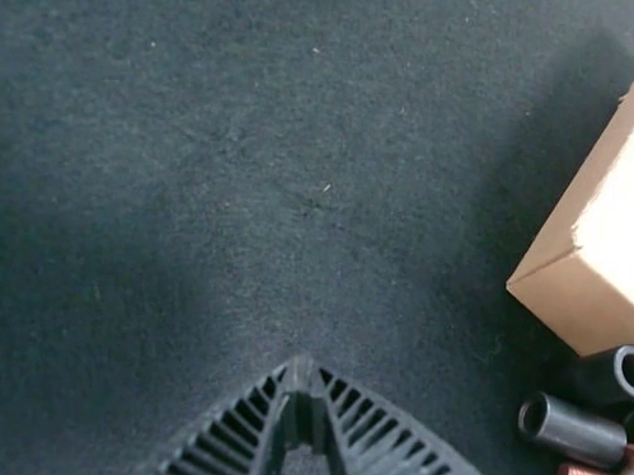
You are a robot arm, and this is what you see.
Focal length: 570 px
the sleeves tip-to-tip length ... 0.04 m
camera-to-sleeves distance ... 0.18 m
